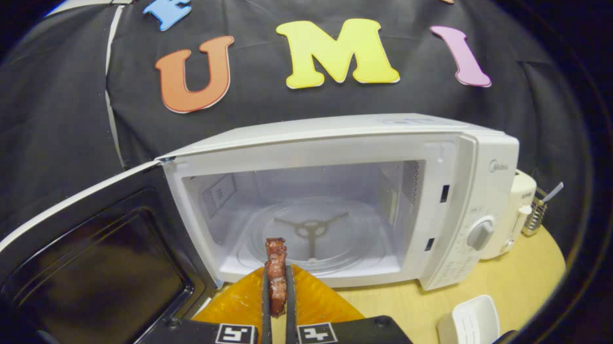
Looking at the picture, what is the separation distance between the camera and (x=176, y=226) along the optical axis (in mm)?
223

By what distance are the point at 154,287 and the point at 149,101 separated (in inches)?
26.30

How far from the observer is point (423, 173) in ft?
0.667

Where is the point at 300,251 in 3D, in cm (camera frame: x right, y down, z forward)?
(-0.5, 15.0, 32.7)

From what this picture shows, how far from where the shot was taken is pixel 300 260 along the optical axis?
0.990 ft

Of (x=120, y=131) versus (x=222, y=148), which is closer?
(x=222, y=148)

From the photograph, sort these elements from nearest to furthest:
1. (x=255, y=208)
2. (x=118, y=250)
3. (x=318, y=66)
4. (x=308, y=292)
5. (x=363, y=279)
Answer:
1. (x=308, y=292)
2. (x=118, y=250)
3. (x=363, y=279)
4. (x=255, y=208)
5. (x=318, y=66)

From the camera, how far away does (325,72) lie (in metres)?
0.557

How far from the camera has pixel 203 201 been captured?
0.279 m

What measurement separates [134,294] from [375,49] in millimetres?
824

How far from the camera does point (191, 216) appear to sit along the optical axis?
0.801ft

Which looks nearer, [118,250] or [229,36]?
[118,250]

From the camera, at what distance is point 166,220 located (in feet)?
0.685

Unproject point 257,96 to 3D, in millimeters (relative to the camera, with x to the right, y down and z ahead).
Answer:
(-137, -259, 574)

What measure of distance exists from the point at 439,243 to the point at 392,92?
51.6 cm

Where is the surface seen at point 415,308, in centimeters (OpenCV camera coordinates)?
(17.3, 21.4, 20.9)

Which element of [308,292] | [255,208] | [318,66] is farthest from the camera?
[318,66]

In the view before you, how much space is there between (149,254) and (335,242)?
28.8 cm

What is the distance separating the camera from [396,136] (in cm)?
18.9

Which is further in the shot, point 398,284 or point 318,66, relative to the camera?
point 318,66

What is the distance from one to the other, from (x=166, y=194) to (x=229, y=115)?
0.435 m

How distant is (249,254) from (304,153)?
23.2 centimetres

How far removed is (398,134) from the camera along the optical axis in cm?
18.8
